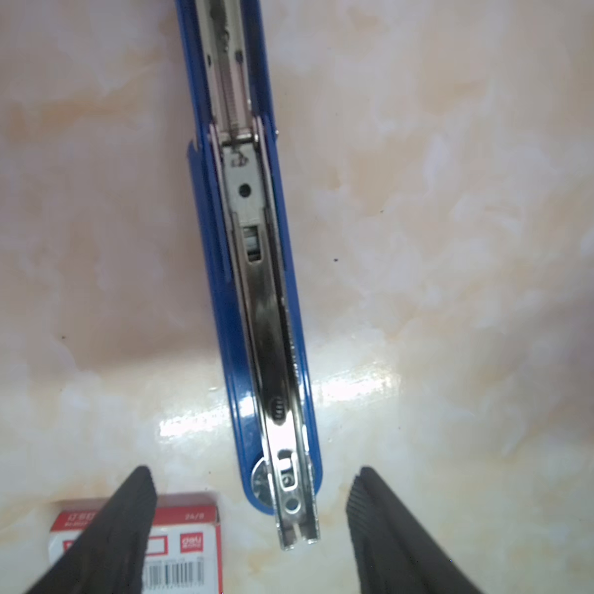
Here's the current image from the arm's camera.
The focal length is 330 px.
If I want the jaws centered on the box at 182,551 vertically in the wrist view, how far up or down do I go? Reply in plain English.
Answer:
About 69 millimetres down.
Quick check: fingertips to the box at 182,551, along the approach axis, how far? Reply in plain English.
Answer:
21 millimetres forward.
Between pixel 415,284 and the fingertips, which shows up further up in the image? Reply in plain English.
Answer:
In the image, pixel 415,284 appears further up.
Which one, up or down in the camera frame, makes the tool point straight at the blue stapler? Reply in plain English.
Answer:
Up.
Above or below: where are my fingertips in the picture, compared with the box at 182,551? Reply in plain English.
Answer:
The fingertips appear above the box at 182,551 in the picture.
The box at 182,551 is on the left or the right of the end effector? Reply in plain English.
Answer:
Confirmed: left.
